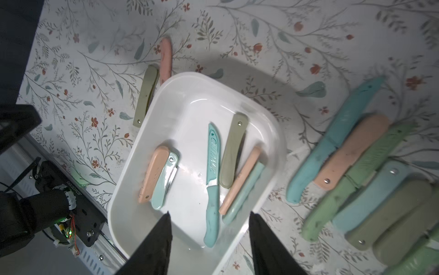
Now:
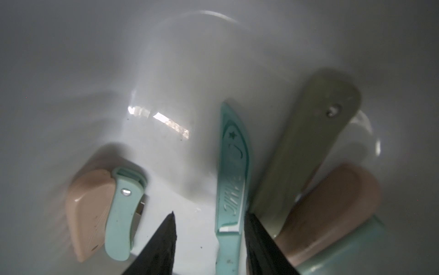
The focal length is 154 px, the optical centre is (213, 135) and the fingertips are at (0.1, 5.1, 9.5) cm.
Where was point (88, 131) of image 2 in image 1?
[164, 130]
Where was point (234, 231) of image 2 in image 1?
[214, 185]
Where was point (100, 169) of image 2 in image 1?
[165, 146]
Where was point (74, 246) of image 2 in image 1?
[142, 188]
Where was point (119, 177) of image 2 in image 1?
[171, 152]
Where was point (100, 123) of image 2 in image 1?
[168, 128]
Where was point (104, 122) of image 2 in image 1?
[170, 129]
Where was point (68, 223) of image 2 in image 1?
[147, 169]
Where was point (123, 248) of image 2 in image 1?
[158, 203]
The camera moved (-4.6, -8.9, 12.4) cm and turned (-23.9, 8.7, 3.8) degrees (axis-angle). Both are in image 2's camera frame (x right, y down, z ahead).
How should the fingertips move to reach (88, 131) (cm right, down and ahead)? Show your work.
Match in image 1: (164, 130)
Lens distortion: small
Without the rotation = (164, 130) rotated by (23.9, -8.7, -3.8) degrees = (127, 63)
Disparity in y = 63 - 131 = -68 px
Pixels from centre = 63 - 135 = -72 px
Depth = (focal length * move down - pixels from centre * move ahead) / disparity = (154 * (-8.9) - (-72) * 12.4) / (-68) = (-1370.6 - (-892.8)) / (-68) = -477.8 / (-68) = 7.0 cm
Right of the camera = (x - centre x) * depth / focal length = (88 - 213) * 7.0 / 154 = -5.7 cm
Down from the camera = (y - centre y) * depth / focal length = (131 - 135) * 7.0 / 154 = -0.2 cm
From the fingertips = (right, down, depth) - fingertips = (-5.7, -0.2, 7.0) - (0.1, 5.1, 9.5) = (-5.8, -5.3, -2.5) cm
Would the fingertips close on that exact spot? no
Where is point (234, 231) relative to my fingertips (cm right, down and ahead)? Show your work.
Match in image 1: (214, 185)
Lens distortion: small
Without the rotation = (214, 185) rotated by (23.9, -8.7, -3.8) degrees = (192, 120)
Disparity in y = 120 - 231 = -111 px
Pixels from centre = 120 - 135 = -15 px
Depth = (focal length * move down - pixels from centre * move ahead) / disparity = (154 * (-8.9) - (-15) * 12.4) / (-111) = (-1370.6 - (-186)) / (-111) = -1184.6 / (-111) = 10.7 cm
Right of the camera ~ 1.5 cm
Down from the camera ~ 6.3 cm
From the fingertips = (right, down, depth) - fingertips = (1.5, 6.3, 10.7) - (0.1, 5.1, 9.5) = (1.4, 1.2, 1.2) cm
Would the fingertips close on that exact spot? maybe
